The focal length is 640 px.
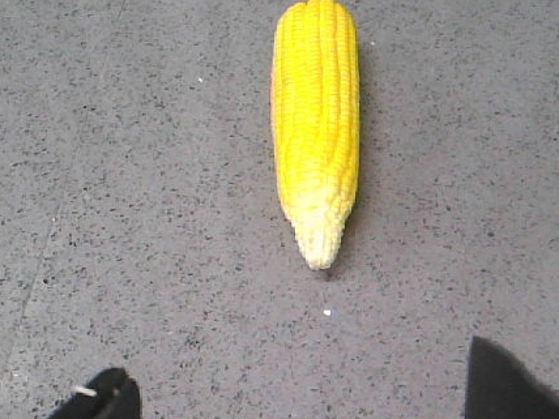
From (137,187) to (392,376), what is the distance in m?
0.175

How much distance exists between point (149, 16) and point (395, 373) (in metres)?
0.303

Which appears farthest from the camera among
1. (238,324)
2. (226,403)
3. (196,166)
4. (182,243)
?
(196,166)

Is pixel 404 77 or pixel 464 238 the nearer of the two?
pixel 464 238

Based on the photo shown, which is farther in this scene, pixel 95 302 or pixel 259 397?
pixel 95 302

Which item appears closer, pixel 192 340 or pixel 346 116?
pixel 192 340

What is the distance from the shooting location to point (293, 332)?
12.27 inches

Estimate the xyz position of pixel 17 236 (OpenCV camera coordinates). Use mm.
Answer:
(-138, 15, 344)

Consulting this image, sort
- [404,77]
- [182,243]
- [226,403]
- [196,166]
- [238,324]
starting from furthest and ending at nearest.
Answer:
[404,77]
[196,166]
[182,243]
[238,324]
[226,403]

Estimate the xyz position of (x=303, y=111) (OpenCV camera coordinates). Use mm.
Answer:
(13, -52, 342)

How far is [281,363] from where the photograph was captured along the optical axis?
0.990ft

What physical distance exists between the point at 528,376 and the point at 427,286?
0.228 m

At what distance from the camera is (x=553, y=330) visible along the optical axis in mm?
312

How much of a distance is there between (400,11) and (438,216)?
183mm

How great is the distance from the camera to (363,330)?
1.024ft

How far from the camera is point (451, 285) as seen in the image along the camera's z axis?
0.327 m

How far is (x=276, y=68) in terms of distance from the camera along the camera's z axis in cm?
37.7

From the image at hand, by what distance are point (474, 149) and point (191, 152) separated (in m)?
0.169

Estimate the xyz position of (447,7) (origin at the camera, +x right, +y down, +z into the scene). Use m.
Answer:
(0.121, -0.146, 0.469)

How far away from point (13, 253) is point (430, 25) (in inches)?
12.23

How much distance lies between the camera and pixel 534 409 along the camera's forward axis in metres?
0.090

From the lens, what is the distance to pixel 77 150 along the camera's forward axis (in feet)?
1.254

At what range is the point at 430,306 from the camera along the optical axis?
320mm
